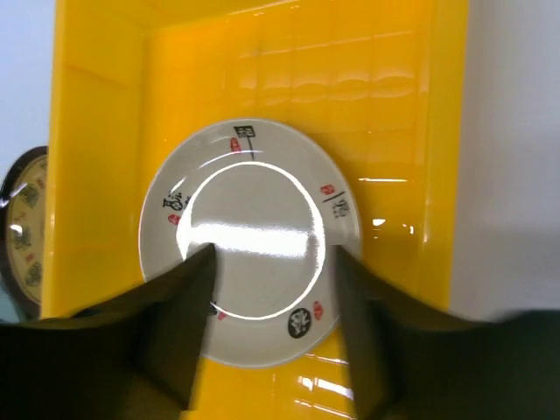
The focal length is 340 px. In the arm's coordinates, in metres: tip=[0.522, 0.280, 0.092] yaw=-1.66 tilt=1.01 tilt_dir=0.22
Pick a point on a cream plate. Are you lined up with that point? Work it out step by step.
Cream plate: pixel (249, 187)
Going straight down, the gripper lands at: (321, 246)
Offset right in the picture: about -0.045 m
Offset up in the picture: about 0.036 m
Picture right, in the arm's axes = (cos(yaw), sin(yaw)) = (cos(-1.66), sin(-1.66)) = (-0.089, -0.996)
Picture up, in the arm's axes = (-sin(yaw), cos(yaw)) = (0.996, -0.089)
Move = offset right * picture right + offset up * picture up = -0.045 * (-0.089, -0.996) + 0.036 * (0.996, -0.089) = (0.040, 0.042) m
Target = tip + move = (0.522, 0.280) + (0.040, 0.042) = (0.562, 0.322) m
Length of the move = sqrt(0.040^2 + 0.042^2) = 0.058 m
Lined up (within 0.02 m)? 0.058 >= 0.02, so no
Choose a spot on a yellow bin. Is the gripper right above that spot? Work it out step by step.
Yellow bin: pixel (362, 74)
Going straight down, the gripper lands at: (321, 246)
Offset right in the picture: about 0.024 m
Offset up in the picture: about 0.100 m
Picture right, in the arm's axes = (cos(yaw), sin(yaw)) = (cos(-1.66), sin(-1.66)) = (-0.089, -0.996)
Picture up, in the arm's axes = (-sin(yaw), cos(yaw)) = (0.996, -0.089)
Move = offset right * picture right + offset up * picture up = 0.024 * (-0.089, -0.996) + 0.100 * (0.996, -0.089) = (0.097, -0.033) m
Target = tip + move = (0.522, 0.280) + (0.097, -0.033) = (0.619, 0.247) m
Length of the move = sqrt(0.097^2 + (-0.033)^2) = 0.102 m
Lined up (within 0.02 m)? 0.102 >= 0.02, so no
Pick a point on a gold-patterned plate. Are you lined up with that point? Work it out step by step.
Gold-patterned plate: pixel (22, 194)
Going straight down, the gripper lands at: (321, 246)
Offset right in the picture: about -0.304 m
Offset up in the picture: about 0.043 m
Picture right, in the arm's axes = (cos(yaw), sin(yaw)) = (cos(-1.66), sin(-1.66)) = (-0.089, -0.996)
Picture up, in the arm's axes = (-sin(yaw), cos(yaw)) = (0.996, -0.089)
Move = offset right * picture right + offset up * picture up = -0.304 * (-0.089, -0.996) + 0.043 * (0.996, -0.089) = (0.070, 0.299) m
Target = tip + move = (0.522, 0.280) + (0.070, 0.299) = (0.592, 0.579) m
Length of the move = sqrt(0.070^2 + 0.299^2) = 0.307 m
Lined up (within 0.02 m)? 0.307 >= 0.02, so no
